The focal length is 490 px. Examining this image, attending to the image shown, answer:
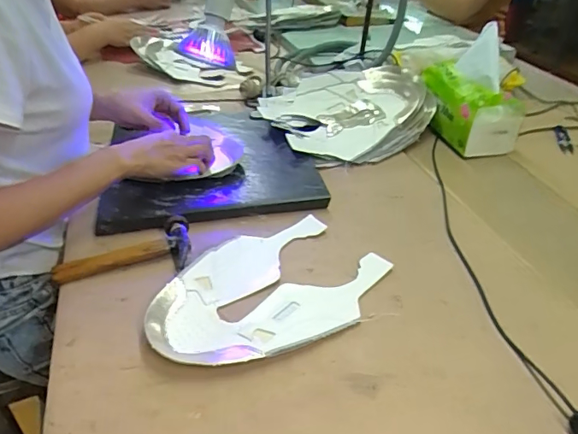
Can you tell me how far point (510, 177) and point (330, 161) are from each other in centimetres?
27.3

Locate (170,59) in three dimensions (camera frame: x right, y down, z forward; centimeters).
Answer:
(-25.5, -34.0, 106.2)

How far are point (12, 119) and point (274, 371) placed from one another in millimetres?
340

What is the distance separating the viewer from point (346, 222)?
0.647m

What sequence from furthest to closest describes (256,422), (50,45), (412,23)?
(412,23) → (50,45) → (256,422)

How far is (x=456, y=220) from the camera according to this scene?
654mm

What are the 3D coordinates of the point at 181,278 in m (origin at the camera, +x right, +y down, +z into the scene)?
(-0.117, 0.067, 0.538)

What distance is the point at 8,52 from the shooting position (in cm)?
47.4

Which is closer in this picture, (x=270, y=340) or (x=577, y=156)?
(x=270, y=340)

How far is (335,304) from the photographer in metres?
0.522

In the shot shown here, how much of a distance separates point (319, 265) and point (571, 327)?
0.274 m

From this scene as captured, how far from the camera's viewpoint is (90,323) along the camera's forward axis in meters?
0.495

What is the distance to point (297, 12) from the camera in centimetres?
125.2

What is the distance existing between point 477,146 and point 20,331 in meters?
0.712

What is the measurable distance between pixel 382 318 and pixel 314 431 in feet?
0.474

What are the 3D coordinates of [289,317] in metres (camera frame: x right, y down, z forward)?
(0.000, 0.103, 0.507)

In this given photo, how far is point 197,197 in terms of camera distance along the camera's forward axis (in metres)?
0.653

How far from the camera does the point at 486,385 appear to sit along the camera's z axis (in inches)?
17.71

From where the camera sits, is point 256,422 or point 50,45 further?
point 50,45

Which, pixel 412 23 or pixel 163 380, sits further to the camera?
pixel 412 23

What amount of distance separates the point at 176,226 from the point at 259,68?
58.3 cm

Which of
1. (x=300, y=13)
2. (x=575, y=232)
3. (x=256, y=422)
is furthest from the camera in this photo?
(x=300, y=13)

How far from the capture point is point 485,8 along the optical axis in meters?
1.296
